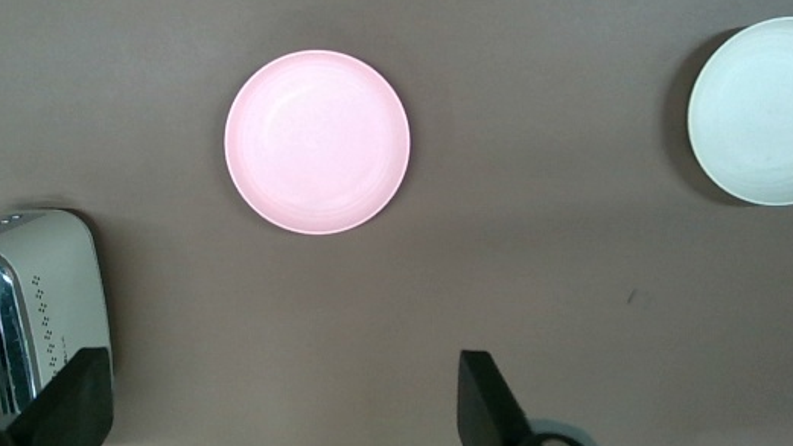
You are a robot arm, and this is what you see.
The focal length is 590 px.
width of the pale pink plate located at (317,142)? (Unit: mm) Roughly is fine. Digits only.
202
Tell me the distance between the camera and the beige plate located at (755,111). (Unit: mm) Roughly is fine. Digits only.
616
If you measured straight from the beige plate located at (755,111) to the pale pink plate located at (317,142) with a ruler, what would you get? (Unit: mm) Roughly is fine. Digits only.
465
